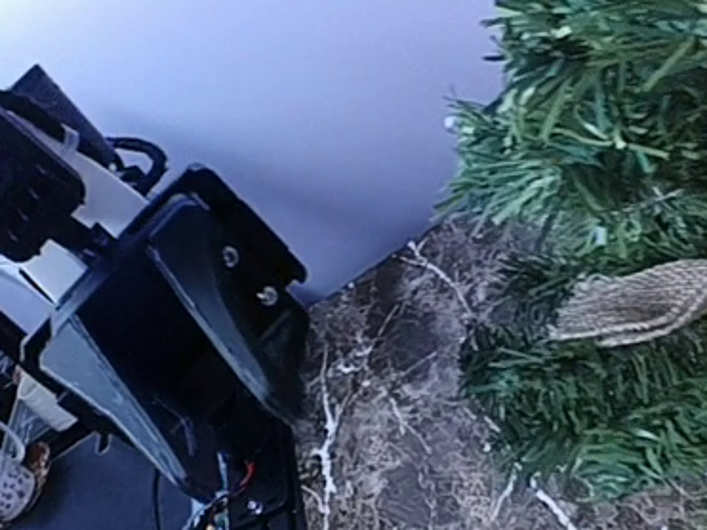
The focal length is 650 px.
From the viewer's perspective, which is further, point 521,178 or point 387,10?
point 387,10

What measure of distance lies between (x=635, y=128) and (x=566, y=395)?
110 millimetres

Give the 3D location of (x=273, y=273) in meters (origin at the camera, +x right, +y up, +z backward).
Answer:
(-0.030, -0.003, -0.247)

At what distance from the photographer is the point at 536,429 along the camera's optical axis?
241 millimetres

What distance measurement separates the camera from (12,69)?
23.59 inches

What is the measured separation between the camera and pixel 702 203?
158mm

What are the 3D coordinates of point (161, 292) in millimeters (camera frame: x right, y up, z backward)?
(-66, -9, -218)

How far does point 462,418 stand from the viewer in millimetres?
533

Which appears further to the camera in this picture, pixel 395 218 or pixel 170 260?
pixel 395 218

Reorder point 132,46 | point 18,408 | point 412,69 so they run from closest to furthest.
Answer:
point 132,46 < point 412,69 < point 18,408

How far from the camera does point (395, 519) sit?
494 millimetres

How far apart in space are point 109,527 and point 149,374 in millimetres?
570

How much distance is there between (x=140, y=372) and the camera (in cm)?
21.9

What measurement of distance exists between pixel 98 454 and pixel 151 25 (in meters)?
0.553

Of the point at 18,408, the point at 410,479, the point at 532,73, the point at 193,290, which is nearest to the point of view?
the point at 532,73

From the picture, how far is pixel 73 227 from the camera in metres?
0.205

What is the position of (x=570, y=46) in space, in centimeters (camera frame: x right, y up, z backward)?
(5.3, 5.3, -14.7)

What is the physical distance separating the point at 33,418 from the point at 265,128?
67.2 cm

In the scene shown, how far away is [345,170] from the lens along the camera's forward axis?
73.4cm

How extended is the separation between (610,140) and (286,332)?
0.125 m

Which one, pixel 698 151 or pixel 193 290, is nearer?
pixel 698 151

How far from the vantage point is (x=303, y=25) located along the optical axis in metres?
0.643

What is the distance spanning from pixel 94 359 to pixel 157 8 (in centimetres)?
51.5
